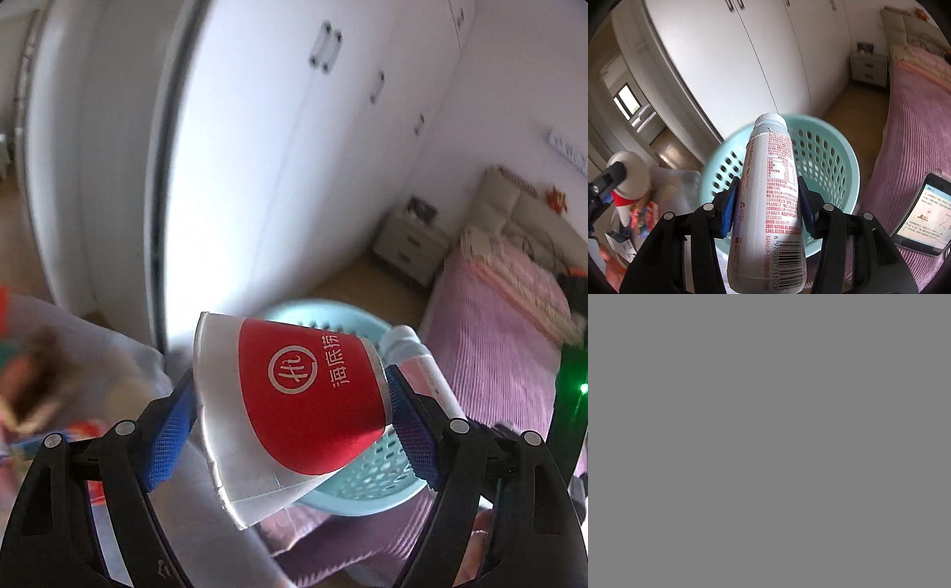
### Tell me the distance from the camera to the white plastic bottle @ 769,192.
about 9.0 centimetres

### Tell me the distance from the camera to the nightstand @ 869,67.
about 108.2 centimetres

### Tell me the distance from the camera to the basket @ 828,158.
about 21.8 centimetres

